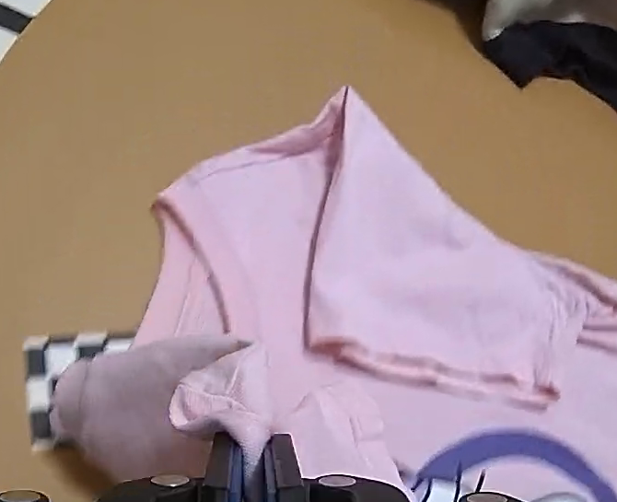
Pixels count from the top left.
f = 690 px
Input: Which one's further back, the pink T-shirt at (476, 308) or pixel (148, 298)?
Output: The pink T-shirt at (476, 308).
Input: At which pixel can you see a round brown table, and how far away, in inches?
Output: (154, 59), 14.8 inches
